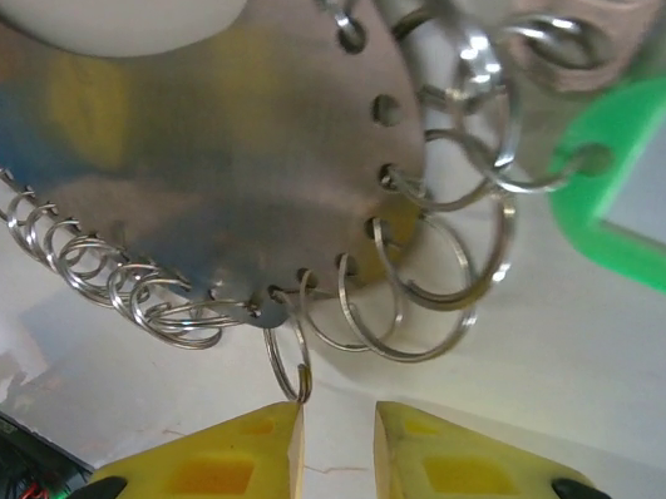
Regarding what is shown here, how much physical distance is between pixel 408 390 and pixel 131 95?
76 millimetres

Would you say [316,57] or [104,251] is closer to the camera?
[316,57]

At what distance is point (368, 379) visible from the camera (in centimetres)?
9.6

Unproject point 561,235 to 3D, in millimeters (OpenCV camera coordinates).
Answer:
(28, -2, 61)

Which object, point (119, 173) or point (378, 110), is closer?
point (378, 110)

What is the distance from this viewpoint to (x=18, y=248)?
0.171 meters

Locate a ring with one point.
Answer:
(524, 183)

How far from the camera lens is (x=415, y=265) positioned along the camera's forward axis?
7.6cm

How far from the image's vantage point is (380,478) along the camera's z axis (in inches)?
3.38

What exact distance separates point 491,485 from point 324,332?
0.040m

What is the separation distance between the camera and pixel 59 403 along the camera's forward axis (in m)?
0.247

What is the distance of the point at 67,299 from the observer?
0.167 metres

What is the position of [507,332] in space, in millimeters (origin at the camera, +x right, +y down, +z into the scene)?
(26, 12, 73)

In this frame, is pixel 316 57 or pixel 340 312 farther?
pixel 340 312

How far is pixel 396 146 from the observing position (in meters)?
0.067

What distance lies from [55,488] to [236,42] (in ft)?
1.195

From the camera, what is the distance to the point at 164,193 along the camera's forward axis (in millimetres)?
100

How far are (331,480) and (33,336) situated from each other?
161mm
